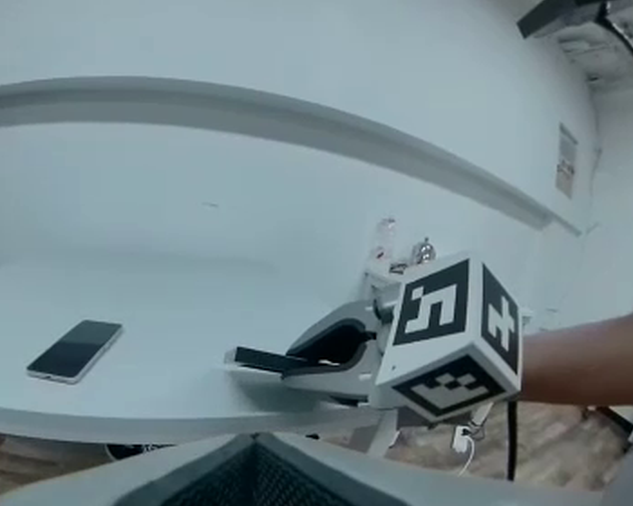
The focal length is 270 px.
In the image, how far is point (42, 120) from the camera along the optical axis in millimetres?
849

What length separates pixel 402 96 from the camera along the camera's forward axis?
1322mm

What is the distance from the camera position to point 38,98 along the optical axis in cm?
82.2

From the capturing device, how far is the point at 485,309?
147mm

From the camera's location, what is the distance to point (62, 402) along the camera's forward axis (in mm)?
186

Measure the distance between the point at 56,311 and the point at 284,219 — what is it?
1.079m

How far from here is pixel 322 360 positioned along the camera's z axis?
0.293 metres

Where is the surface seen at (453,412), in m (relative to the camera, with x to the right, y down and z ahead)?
(0.101, 0.106, 0.168)

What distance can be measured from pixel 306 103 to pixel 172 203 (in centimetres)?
74.1

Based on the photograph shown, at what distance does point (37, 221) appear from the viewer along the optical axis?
89.6 centimetres

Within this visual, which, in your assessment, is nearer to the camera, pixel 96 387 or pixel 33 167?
pixel 96 387

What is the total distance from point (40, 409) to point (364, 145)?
1.568 metres

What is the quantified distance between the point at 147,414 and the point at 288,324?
369 millimetres

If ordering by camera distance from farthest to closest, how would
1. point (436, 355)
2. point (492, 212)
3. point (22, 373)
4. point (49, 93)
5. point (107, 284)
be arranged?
point (492, 212)
point (49, 93)
point (107, 284)
point (22, 373)
point (436, 355)

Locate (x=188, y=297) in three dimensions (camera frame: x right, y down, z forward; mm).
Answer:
(-303, 101, 601)

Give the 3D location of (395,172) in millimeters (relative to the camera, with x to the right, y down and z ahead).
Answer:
(434, -443, 1537)

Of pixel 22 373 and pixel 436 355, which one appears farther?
pixel 22 373

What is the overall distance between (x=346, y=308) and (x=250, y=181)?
1.116 metres

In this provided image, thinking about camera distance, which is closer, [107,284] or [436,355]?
[436,355]

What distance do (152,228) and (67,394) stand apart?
108.1 centimetres

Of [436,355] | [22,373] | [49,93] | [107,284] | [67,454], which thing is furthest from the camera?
[49,93]

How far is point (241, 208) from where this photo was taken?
1.270 metres

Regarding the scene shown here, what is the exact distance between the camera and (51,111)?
2.829 ft
